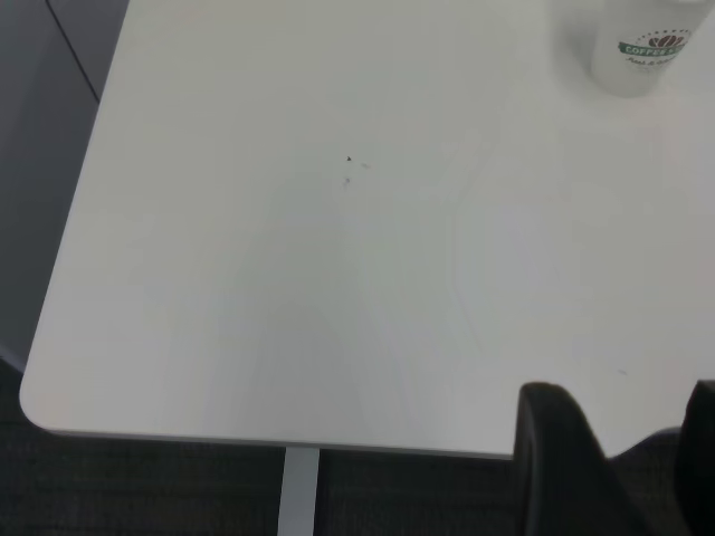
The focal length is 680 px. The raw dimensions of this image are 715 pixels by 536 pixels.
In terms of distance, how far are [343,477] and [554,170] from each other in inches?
31.30

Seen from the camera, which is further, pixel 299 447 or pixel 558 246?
pixel 558 246

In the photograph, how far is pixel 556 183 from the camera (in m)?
0.551

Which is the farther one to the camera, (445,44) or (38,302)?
(38,302)

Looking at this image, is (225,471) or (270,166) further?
(225,471)

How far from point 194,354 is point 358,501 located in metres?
0.766

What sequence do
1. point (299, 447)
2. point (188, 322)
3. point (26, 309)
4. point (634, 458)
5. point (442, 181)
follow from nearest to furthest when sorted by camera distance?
point (299, 447), point (188, 322), point (442, 181), point (26, 309), point (634, 458)

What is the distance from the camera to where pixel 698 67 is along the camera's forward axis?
0.598 m

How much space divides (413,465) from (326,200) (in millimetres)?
770

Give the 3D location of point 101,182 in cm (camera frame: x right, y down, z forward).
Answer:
(-21.5, -7.6, 56.1)

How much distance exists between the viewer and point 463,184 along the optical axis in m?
0.553

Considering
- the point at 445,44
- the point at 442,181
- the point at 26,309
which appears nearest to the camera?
the point at 442,181

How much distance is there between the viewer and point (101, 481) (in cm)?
121.7

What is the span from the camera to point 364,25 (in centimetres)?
62.8

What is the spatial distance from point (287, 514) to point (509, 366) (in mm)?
780

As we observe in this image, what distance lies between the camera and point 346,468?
1200mm

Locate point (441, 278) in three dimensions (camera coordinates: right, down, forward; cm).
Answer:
(5.8, 0.2, 51.7)

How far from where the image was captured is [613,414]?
471 mm

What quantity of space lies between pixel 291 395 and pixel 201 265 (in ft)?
0.416

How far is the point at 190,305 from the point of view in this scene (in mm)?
512

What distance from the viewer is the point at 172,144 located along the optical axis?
57.5 centimetres

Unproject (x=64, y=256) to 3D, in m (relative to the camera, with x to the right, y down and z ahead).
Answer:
(-0.232, -0.015, 0.532)

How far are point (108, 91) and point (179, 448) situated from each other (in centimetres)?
79.9
